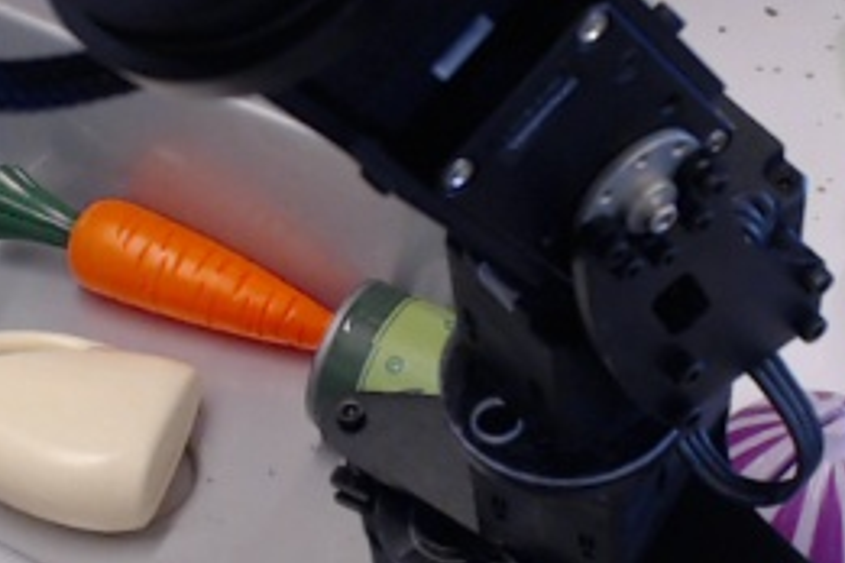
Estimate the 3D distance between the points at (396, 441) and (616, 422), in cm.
6.9
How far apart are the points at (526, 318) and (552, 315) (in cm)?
0.4
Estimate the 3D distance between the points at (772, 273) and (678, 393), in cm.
2.2
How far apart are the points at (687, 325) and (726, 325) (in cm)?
0.9
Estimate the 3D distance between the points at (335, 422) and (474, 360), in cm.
6.0
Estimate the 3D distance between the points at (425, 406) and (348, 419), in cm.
1.4
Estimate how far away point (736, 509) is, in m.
0.338
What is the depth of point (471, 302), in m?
0.290
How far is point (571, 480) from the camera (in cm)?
29.4
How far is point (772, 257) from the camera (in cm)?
27.0
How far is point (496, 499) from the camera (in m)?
0.326
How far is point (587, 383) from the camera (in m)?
0.280
